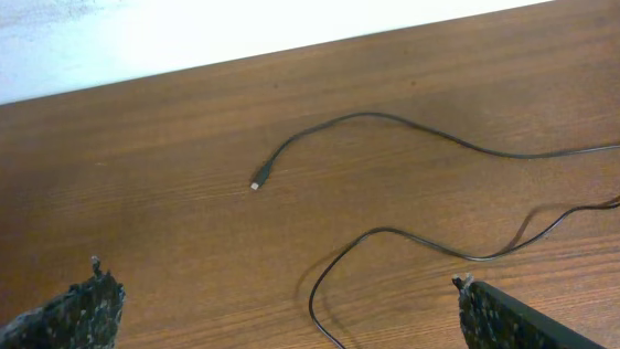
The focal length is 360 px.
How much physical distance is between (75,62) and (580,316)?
2.324 ft

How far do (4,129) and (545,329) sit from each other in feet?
2.287

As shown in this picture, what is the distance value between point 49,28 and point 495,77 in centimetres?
63.1

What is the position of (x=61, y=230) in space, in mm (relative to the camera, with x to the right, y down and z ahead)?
(-306, 69, 428)

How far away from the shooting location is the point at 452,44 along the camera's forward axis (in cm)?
55.6

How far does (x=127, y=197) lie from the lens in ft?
1.468

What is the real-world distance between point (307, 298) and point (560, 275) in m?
0.253

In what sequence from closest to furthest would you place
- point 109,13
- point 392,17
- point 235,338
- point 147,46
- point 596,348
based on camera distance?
point 596,348, point 235,338, point 109,13, point 147,46, point 392,17

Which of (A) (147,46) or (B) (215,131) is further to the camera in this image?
(A) (147,46)

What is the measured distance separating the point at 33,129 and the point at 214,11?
328 mm

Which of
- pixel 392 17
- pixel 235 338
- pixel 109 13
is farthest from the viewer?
pixel 392 17

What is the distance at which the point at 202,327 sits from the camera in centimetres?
35.7

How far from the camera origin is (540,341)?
0.071 m

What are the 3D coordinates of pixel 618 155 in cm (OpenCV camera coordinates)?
(36.4, -2.3, 43.0)

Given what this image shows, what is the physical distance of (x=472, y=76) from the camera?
51.5cm

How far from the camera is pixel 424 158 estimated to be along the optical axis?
447 millimetres

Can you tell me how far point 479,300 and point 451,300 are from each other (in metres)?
0.296

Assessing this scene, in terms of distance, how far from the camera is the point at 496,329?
84 mm

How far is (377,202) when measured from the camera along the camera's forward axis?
1.375 ft

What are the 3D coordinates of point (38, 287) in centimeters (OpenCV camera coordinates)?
(-30.6, 12.7, 39.0)

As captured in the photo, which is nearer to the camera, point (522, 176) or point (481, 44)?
point (522, 176)

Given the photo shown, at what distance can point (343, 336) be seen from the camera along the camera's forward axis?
345mm

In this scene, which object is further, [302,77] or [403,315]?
[302,77]
